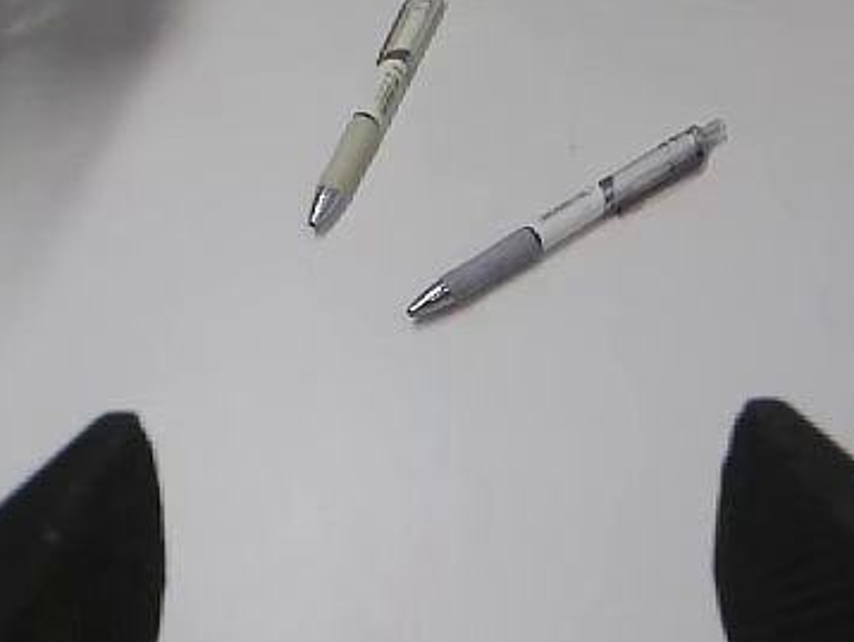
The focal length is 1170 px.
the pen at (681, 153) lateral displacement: right by 0.093 metres
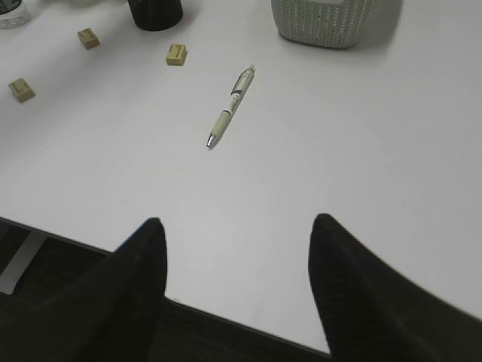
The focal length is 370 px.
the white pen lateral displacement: right by 0.011 metres
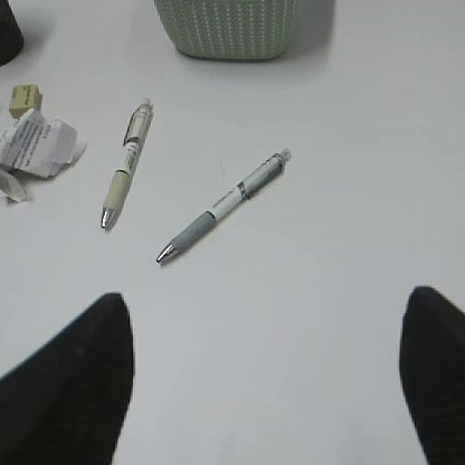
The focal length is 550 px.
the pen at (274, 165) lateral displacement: right by 0.010 metres
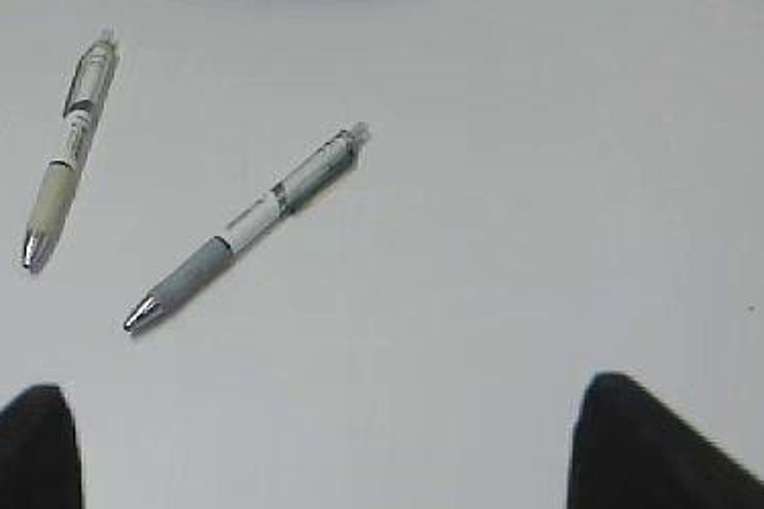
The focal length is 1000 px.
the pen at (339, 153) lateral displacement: right by 0.010 metres
